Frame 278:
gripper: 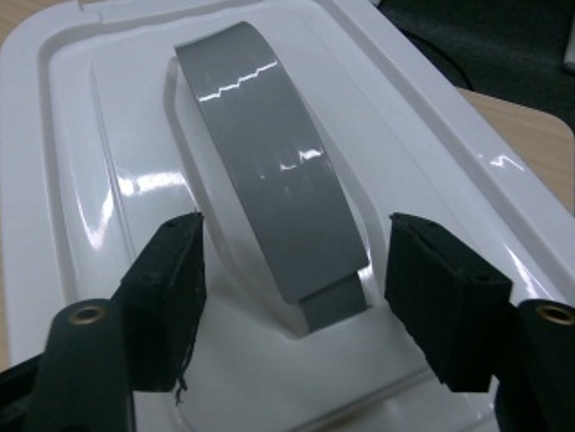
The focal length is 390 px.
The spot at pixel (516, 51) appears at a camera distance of 144 cm.
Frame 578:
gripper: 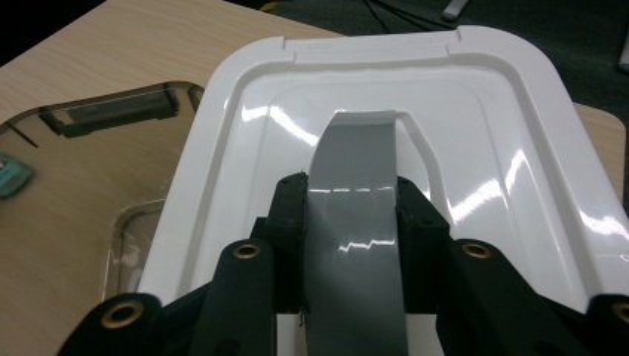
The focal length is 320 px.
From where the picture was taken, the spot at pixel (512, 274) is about 6 cm away.
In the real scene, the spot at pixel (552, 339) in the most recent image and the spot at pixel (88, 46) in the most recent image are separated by 64 cm, point to point.
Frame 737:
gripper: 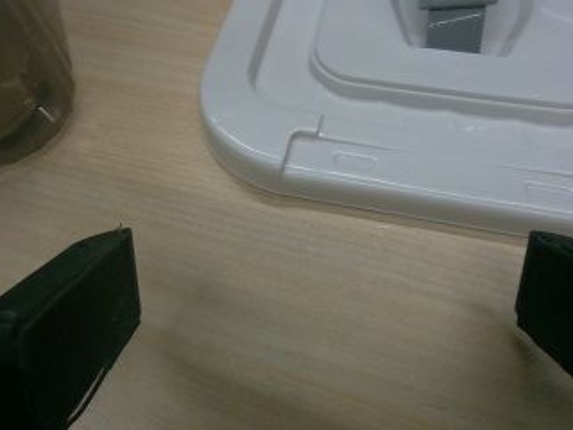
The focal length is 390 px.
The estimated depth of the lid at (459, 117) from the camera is 12 cm.
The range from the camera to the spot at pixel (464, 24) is 13 cm.
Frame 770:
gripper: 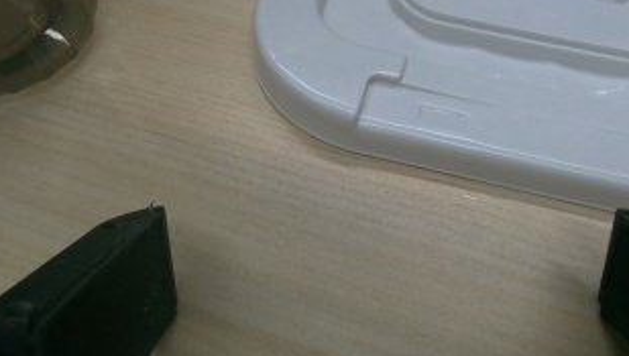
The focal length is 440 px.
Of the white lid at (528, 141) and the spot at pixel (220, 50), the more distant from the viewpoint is the spot at pixel (220, 50).
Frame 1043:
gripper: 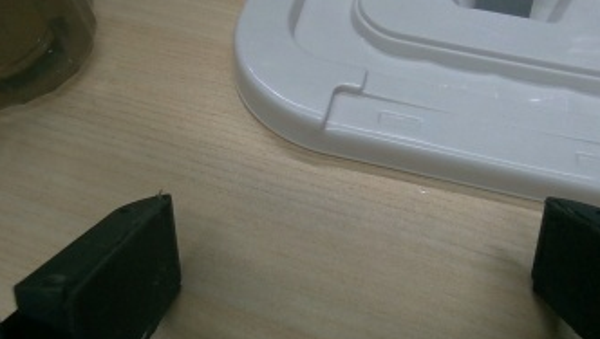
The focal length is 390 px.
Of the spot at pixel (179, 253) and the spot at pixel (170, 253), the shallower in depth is the spot at pixel (170, 253).
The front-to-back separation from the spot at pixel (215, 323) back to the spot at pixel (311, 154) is 2 cm.
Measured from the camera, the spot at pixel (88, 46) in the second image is 50 cm away.
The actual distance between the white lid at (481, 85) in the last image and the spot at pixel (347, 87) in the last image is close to 4 cm.
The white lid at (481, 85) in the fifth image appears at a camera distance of 12 cm.
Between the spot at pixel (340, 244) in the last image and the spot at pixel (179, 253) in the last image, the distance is 4 cm.
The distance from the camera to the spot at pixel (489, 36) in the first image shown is 148 cm.
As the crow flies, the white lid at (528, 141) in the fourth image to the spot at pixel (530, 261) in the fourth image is 3 cm.
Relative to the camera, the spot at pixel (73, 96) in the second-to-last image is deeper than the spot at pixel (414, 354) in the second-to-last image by 4 cm.
